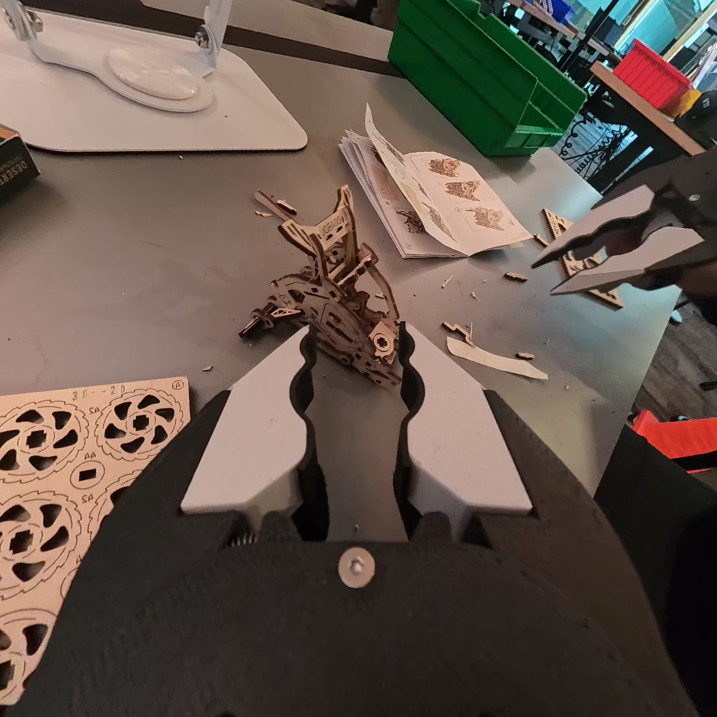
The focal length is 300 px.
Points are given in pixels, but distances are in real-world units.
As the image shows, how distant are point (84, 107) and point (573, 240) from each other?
39.9cm

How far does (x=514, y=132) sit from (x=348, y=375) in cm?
47.4

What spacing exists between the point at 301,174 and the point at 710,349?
344.5cm

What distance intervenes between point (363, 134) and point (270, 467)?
1.354 ft

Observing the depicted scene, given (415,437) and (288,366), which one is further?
(288,366)

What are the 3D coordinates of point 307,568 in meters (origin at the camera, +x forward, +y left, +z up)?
(0.049, 0.008, -0.034)

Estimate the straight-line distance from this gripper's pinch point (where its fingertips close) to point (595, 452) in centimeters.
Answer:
23.4

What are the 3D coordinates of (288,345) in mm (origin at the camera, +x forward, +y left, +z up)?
(115, 27, 5)

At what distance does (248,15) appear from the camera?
40.0 cm

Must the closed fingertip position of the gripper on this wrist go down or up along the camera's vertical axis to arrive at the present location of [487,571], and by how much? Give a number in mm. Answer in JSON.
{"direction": "down", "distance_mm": 50}

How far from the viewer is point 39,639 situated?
9.9 centimetres

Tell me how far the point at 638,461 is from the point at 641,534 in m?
0.072

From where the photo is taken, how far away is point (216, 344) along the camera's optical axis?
0.171 m

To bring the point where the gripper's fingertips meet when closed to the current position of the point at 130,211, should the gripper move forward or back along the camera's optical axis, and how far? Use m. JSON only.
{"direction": "forward", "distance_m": 0.040}

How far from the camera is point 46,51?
216mm

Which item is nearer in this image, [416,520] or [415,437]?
[415,437]

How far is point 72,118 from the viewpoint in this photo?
0.204 meters

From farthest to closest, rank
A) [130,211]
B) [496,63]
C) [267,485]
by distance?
[496,63] > [130,211] > [267,485]

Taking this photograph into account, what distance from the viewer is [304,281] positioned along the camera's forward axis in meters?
0.159

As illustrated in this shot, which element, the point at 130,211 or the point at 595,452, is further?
the point at 595,452

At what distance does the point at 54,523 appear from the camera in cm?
11.0

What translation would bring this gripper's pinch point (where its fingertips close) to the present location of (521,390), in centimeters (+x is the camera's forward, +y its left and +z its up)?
(9.6, -13.4, -4.2)

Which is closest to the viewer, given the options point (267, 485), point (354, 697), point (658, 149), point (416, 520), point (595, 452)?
point (354, 697)

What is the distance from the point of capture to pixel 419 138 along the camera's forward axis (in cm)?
41.7

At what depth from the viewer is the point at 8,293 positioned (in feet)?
0.474

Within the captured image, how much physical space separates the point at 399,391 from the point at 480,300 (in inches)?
5.79

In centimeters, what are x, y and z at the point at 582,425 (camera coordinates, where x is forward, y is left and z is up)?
(25.5, -19.0, -5.7)
